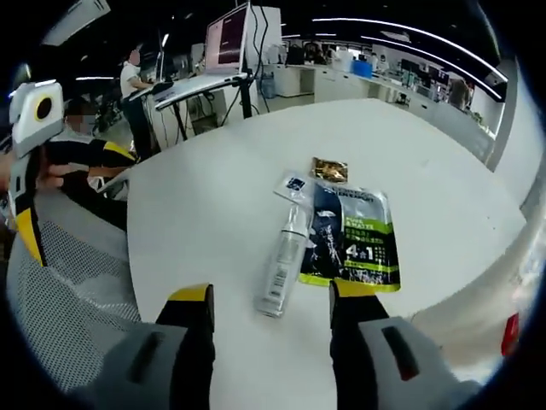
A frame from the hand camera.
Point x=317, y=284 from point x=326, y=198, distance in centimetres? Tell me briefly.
About 12.1 cm, straight-line.
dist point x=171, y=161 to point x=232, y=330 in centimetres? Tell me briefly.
Roughly 35.3 cm in a straight line.
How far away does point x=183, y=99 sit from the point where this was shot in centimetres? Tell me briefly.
Roughly 35.2 cm.
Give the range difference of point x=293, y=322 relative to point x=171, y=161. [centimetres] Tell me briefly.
I'd say -20.8 cm.
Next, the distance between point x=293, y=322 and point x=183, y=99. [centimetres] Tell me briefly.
Best guess: 48.7 cm.
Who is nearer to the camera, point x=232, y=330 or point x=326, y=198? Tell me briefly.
Point x=232, y=330 is in front.
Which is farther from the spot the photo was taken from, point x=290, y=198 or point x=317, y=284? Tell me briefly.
Point x=290, y=198 is the more distant one.
